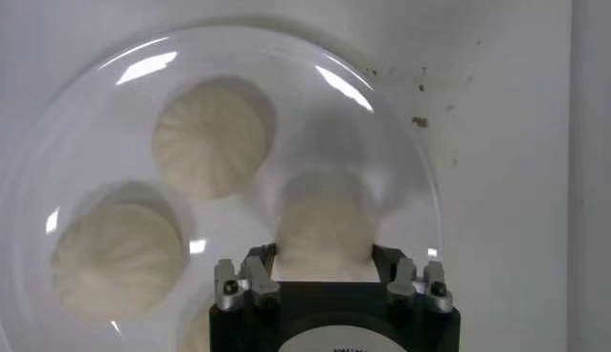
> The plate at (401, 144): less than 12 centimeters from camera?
Nope.
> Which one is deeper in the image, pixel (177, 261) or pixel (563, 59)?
Pixel (563, 59).
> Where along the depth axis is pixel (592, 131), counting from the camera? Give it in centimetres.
29.3 centimeters.
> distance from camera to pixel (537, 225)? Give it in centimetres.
28.7 centimeters.
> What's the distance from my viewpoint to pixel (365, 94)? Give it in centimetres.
24.3 centimeters.
